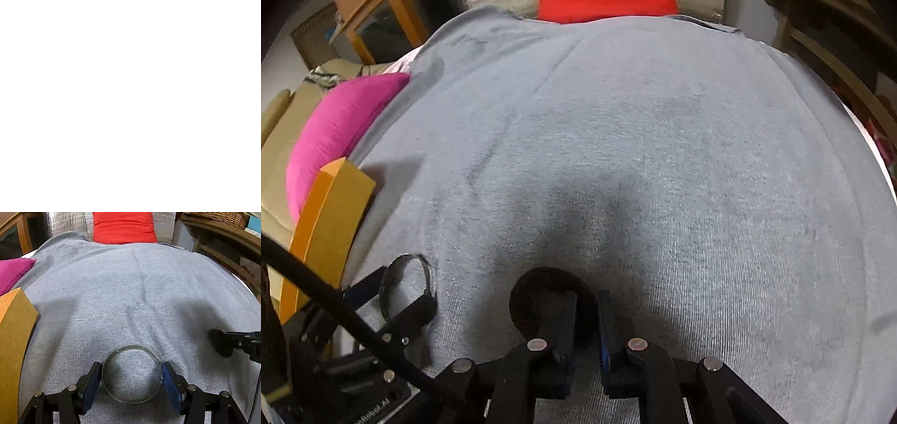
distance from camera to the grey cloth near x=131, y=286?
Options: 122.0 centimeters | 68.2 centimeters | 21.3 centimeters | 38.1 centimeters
21.3 centimeters
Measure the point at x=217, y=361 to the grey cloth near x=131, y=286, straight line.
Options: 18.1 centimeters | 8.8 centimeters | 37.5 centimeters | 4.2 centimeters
18.1 centimeters
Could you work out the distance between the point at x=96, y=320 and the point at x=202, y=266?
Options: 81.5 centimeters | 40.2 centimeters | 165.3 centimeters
40.2 centimeters
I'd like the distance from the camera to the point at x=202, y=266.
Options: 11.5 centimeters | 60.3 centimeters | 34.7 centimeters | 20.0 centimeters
34.7 centimeters
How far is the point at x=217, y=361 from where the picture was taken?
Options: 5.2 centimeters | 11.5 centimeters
11.5 centimeters
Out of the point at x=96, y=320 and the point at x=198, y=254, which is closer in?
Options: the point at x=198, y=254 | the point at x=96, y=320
the point at x=96, y=320
